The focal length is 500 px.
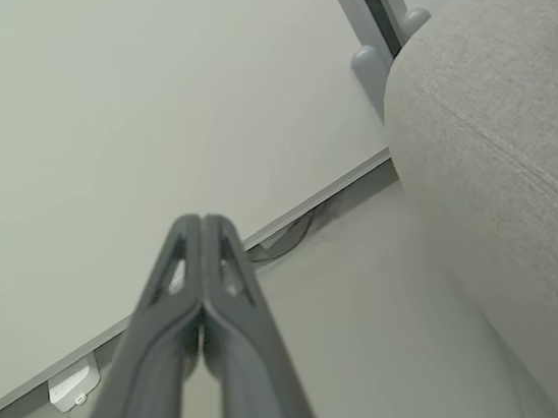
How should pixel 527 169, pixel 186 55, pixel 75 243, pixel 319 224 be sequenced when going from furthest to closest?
pixel 319 224 → pixel 75 243 → pixel 186 55 → pixel 527 169

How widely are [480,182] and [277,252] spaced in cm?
57.3

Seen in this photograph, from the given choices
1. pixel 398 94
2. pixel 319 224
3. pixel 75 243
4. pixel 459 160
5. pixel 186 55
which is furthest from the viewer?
pixel 319 224

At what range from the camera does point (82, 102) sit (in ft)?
2.042

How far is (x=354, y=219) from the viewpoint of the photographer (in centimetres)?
83.5

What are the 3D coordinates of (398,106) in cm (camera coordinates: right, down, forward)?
(9.5, -8.4, 42.2)

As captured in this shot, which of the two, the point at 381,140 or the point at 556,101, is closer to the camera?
the point at 556,101

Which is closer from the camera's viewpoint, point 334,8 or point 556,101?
point 556,101

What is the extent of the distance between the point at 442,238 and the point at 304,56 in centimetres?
35.2

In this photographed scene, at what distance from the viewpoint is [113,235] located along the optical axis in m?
0.733

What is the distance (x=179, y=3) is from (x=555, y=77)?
0.449 m

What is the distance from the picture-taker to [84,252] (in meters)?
0.734

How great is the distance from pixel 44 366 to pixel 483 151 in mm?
800

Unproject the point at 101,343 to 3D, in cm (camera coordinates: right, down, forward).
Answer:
(-30.7, 23.3, 83.1)

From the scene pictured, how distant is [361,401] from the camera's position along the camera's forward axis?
603mm

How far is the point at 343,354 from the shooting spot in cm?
66.3

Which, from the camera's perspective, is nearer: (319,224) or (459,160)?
(459,160)

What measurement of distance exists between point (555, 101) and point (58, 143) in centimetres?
57.1

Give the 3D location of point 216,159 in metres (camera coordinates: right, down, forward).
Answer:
(-0.092, -0.073, 0.715)

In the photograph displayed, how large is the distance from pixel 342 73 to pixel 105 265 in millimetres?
456

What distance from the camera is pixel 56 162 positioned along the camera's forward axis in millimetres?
651

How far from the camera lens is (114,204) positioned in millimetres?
709

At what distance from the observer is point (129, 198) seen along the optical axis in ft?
2.330
